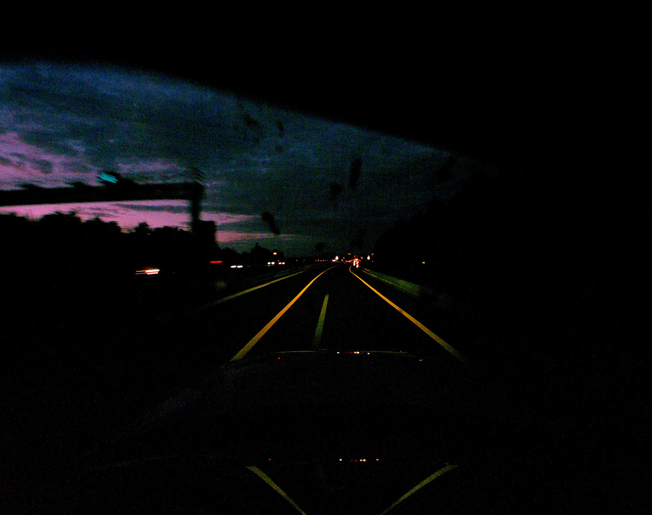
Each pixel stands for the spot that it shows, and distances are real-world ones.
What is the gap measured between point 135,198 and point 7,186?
10.5m

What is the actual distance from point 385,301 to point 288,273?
17.2 metres

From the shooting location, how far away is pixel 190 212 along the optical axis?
16.8 meters

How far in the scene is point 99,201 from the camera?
56.6ft

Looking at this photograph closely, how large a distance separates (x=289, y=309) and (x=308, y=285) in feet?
23.3

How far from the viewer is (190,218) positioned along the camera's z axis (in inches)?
659

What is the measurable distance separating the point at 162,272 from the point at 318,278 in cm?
2460

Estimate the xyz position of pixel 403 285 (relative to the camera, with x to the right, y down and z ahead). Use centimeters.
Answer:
(330, 134, 1110)

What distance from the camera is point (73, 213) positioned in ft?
158

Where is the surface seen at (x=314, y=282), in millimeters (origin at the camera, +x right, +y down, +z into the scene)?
(-1066, 1706, 16167)

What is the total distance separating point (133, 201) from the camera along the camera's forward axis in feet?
58.0

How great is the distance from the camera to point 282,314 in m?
6.69

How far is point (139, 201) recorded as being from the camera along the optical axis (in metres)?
17.7

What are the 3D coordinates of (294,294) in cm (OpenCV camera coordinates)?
(-156, 165, 1057)

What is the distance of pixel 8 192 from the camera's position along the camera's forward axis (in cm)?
1725

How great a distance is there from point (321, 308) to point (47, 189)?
2406 centimetres

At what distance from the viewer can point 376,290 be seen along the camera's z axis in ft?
38.0
